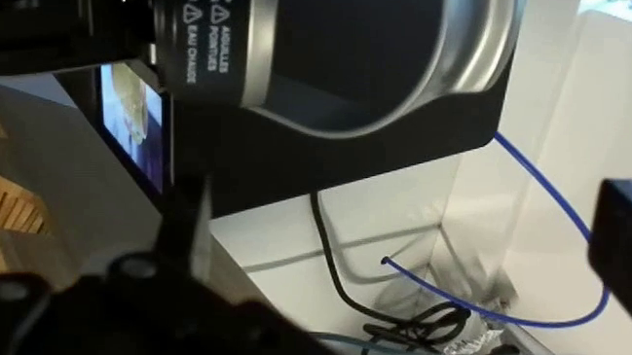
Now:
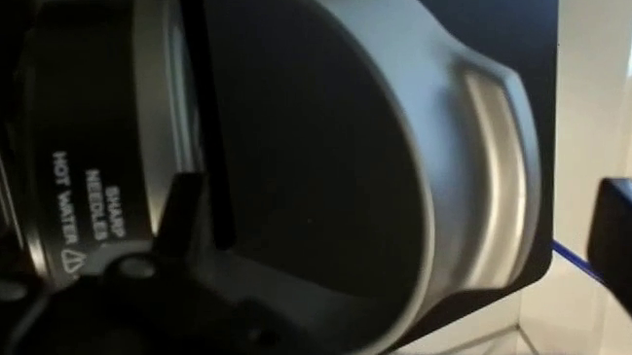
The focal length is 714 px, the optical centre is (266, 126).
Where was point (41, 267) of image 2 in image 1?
[160, 25]
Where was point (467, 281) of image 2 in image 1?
[455, 86]
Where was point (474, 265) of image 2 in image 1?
[466, 68]
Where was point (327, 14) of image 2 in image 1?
out of view
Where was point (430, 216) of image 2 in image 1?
[447, 20]
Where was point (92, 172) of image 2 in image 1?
out of view
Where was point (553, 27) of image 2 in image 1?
out of view
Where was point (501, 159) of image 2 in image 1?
out of view
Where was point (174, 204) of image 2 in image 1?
on the gripper
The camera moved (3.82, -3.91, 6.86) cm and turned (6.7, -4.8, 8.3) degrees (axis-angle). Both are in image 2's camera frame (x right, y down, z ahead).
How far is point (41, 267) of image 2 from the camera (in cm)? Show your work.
In image 1: (160, 25)
Lens distortion: small
With the camera's turn undone = (160, 25) rotated by (-6.7, 4.8, -8.3) degrees = (214, 121)
Shift in x = 214 - 41 = 173 px
Pixels from centre = 214 - 266 = -52 px
Depth = (focal length · move right - pixels from centre · move ahead) / shift = (714 · 3.82 - (-52) · 6.86) / 173 = (2727.48 - (-356.72)) / 173 = 3084.2 / 173 = 17.8 cm
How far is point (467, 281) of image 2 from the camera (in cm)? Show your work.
In image 1: (455, 86)
Lens distortion: small
With the camera's turn undone = (455, 86) rotated by (-6.7, 4.8, -8.3) degrees = (518, 137)
Shift in y = 137 - 281 = -144 px
Pixels from centre = 137 - 126 = 11 px
Depth = (focal length · move down - pixels from centre · move ahead) / shift = (714 · (-3.91) - 11 · 6.86) / (-144) = (-2791.74 - 75.46) / (-144) = -2867.2 / (-144) = 19.9 cm
